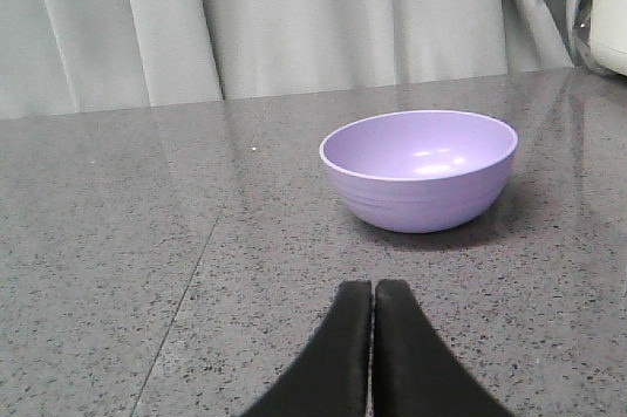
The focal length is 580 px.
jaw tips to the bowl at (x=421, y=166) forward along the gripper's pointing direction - 32.1 cm
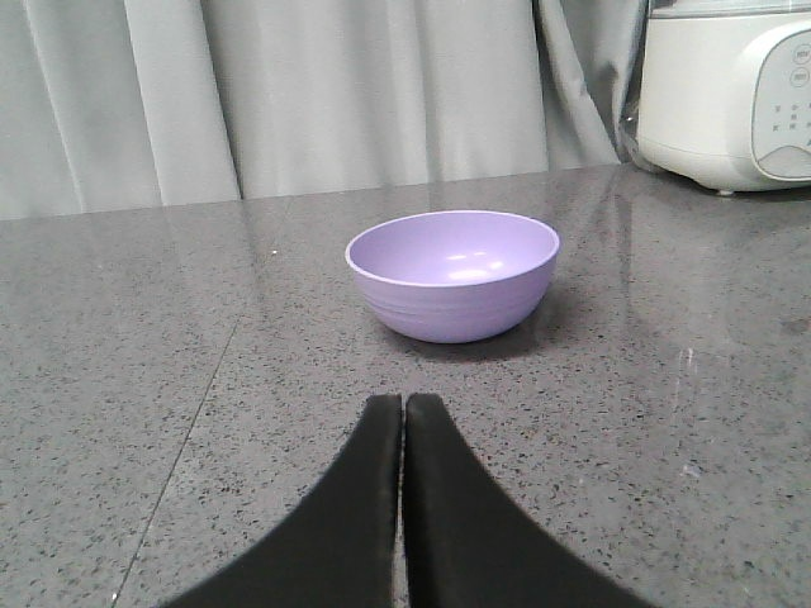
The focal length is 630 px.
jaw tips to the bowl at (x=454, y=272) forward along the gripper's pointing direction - 32.0 cm
